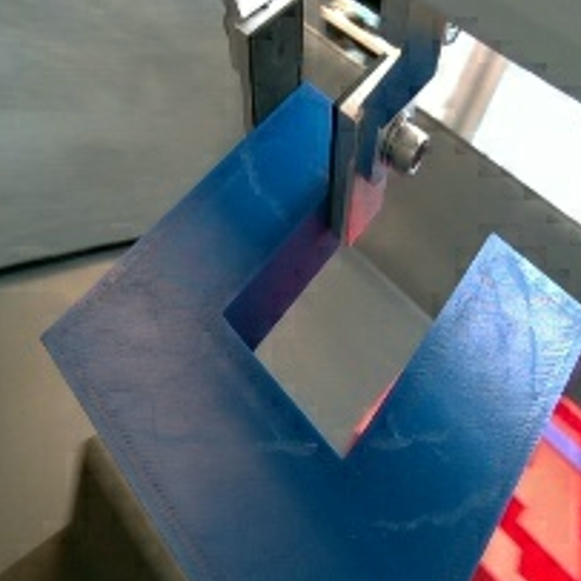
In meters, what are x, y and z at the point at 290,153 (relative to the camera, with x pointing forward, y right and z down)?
(0.191, 0.000, -0.045)

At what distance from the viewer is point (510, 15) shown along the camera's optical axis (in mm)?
91

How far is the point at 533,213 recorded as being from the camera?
47.4cm

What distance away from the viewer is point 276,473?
0.140 metres

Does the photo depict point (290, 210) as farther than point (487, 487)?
Yes

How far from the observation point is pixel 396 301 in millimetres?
514

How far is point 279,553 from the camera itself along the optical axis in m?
0.131

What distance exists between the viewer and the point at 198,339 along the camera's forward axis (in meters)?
0.157

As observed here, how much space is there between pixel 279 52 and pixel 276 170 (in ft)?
0.126

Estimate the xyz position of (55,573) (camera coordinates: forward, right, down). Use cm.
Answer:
(18.9, -9.9, 8.9)

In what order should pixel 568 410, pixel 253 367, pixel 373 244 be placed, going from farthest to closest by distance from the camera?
1. pixel 373 244
2. pixel 568 410
3. pixel 253 367

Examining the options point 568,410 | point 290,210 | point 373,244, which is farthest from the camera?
point 373,244

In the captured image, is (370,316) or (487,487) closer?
(487,487)

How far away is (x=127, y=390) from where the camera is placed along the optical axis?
0.492 ft

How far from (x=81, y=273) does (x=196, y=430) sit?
22.1 cm

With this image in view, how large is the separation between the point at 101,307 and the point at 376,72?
118mm

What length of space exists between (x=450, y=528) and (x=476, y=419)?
0.091 ft

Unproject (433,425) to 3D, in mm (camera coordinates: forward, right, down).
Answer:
(145, 46, 32)

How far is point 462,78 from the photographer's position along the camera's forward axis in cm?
72.7

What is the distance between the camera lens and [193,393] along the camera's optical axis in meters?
0.150

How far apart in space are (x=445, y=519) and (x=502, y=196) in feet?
1.374

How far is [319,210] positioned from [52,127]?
0.797 ft

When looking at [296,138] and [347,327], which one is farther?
[347,327]
